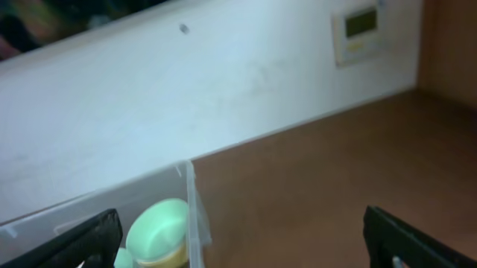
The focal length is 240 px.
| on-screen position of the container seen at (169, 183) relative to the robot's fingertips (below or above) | above |
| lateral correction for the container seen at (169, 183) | left |
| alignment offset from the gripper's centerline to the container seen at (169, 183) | left: 13 centimetres, down: 20 centimetres |
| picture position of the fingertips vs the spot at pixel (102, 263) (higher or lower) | higher |
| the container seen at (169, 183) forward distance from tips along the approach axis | 30 centimetres |
